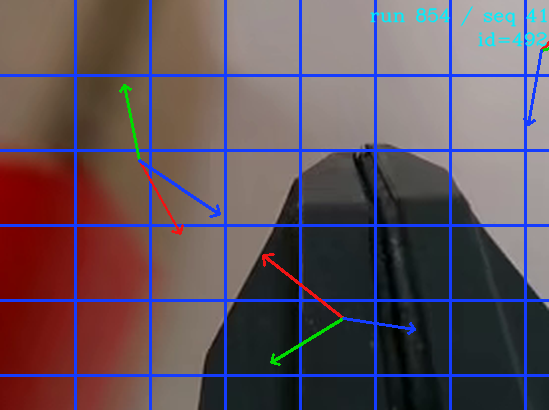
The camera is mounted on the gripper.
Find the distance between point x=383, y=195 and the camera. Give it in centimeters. 7.5
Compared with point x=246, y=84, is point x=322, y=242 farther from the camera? no
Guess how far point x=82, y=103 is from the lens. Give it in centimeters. 10.4
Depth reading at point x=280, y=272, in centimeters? 7.0
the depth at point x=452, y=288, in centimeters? 6.5
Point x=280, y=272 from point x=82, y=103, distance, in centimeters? 4.7
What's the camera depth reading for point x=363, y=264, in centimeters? 6.8
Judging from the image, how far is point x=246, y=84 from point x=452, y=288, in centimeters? 10.9
